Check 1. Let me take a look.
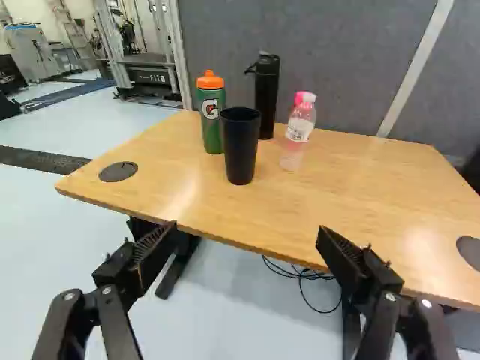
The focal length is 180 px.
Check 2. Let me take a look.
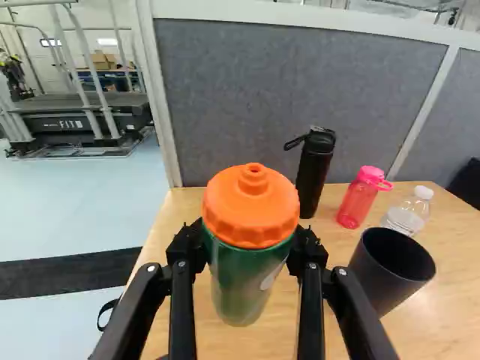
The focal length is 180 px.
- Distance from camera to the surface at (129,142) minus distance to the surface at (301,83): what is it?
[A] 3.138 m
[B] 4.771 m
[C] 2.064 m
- [C]
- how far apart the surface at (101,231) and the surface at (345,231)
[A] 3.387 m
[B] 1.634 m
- [B]
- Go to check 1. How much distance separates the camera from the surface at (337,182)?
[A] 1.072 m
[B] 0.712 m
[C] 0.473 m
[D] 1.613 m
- [C]
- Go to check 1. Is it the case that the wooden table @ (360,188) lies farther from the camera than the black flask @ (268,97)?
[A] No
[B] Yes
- [A]
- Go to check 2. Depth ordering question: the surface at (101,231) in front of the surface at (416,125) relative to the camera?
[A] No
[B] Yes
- [A]
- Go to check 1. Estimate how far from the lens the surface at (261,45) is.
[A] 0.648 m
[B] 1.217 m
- [A]
